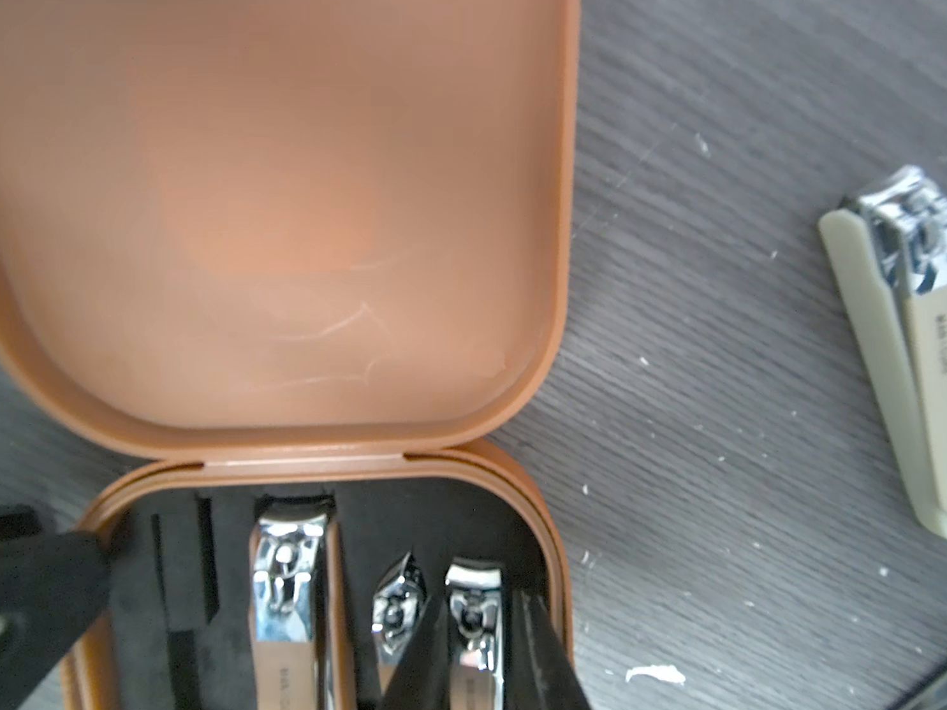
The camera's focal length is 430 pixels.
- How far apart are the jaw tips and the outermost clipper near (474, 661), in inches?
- 0.4 in
